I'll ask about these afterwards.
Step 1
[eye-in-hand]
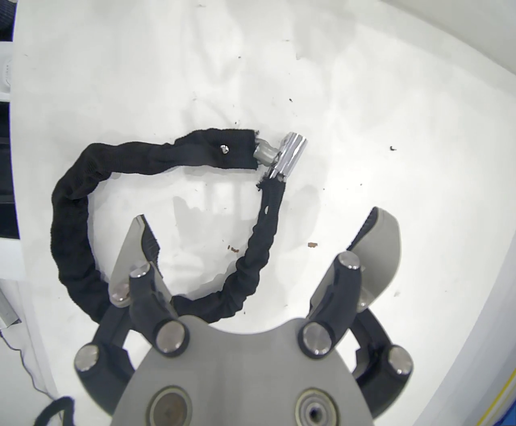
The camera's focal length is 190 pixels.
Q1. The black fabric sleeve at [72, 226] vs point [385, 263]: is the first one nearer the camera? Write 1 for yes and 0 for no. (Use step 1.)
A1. 0

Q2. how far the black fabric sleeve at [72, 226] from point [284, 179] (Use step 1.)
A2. 177 millimetres

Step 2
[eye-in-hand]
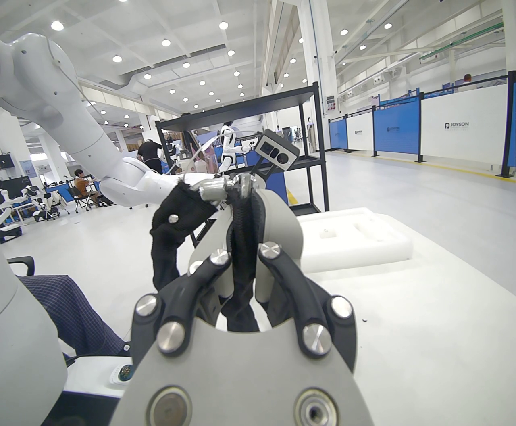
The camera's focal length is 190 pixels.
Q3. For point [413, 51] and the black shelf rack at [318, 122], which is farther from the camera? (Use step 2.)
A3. point [413, 51]

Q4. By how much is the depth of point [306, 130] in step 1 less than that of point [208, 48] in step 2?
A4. 4333 millimetres

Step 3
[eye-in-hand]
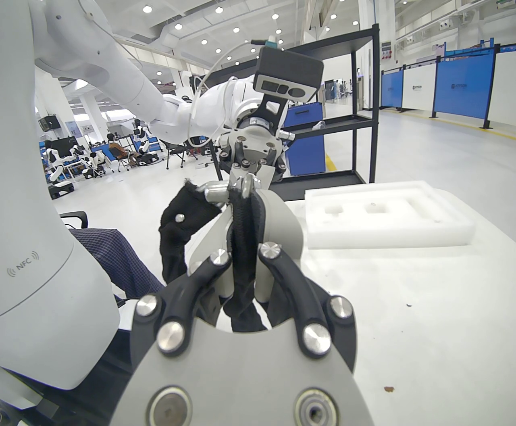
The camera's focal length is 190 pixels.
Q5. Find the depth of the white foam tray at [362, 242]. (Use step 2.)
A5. 412 millimetres

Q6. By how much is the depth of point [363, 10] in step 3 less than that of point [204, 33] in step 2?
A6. 1150 millimetres

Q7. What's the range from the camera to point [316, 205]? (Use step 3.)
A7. 496 millimetres

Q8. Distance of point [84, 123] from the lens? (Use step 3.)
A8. 4830 millimetres

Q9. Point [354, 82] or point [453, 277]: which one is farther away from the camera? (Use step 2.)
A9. point [354, 82]

